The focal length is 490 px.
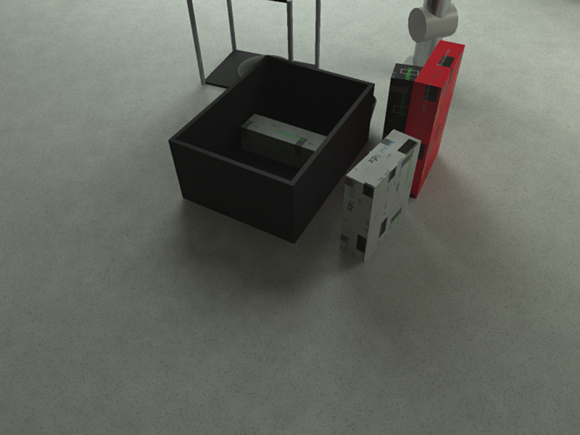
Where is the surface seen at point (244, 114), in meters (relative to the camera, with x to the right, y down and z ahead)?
(-0.116, -0.264, 1.250)

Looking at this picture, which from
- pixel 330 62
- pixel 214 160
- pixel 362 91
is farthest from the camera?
pixel 330 62

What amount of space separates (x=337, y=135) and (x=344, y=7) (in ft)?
3.27

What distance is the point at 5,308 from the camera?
952 millimetres

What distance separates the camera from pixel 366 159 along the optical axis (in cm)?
91.1

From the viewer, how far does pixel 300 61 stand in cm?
155.0

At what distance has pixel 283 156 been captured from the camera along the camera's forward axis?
1205 mm

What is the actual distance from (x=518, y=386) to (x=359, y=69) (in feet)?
3.42

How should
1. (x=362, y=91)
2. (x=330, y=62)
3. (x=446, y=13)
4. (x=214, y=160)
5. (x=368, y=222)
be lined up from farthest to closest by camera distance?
(x=330, y=62)
(x=446, y=13)
(x=362, y=91)
(x=214, y=160)
(x=368, y=222)

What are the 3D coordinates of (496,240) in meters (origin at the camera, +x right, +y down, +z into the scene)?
(0.440, 0.049, 1.042)

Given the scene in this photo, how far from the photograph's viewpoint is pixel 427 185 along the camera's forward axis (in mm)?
1161

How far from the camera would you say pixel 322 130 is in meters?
1.31

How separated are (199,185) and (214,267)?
194 mm

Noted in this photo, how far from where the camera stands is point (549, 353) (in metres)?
0.86

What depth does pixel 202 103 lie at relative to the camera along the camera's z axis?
4.656ft

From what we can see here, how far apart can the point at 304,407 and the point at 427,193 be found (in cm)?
58.3

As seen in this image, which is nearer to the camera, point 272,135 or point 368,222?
point 368,222

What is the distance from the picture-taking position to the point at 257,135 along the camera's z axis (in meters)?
1.21

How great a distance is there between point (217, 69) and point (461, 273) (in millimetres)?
978

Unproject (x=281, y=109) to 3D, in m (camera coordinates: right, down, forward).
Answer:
(-0.023, -0.298, 1.347)

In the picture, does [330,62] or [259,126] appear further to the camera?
[330,62]

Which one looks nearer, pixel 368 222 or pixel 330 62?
pixel 368 222

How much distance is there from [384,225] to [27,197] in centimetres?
83.5
